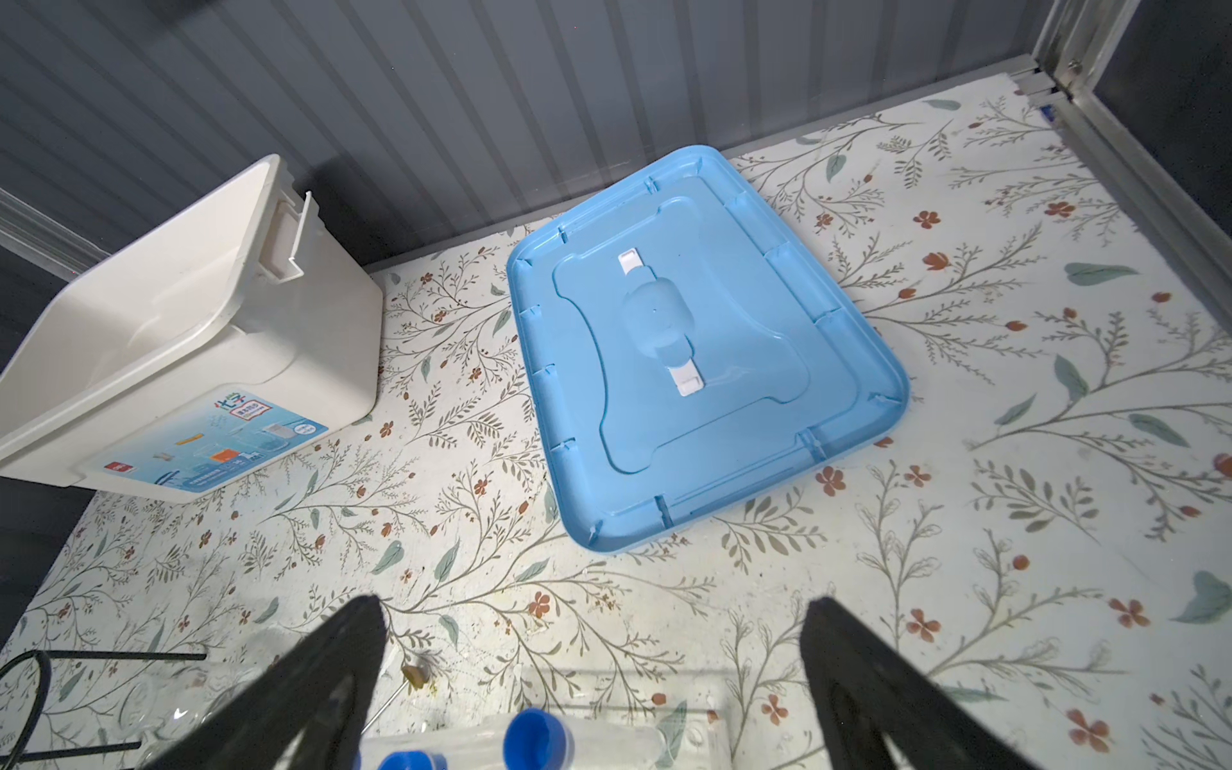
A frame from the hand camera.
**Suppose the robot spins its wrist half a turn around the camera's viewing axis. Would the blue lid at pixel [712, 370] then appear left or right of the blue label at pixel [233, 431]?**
left

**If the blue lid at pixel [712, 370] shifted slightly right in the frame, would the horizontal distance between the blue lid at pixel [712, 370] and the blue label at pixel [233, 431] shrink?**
no

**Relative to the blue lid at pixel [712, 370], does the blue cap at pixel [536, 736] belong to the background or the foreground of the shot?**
the foreground

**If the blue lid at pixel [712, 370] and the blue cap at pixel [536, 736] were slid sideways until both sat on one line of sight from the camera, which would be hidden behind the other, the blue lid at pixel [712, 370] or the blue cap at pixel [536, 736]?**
the blue lid

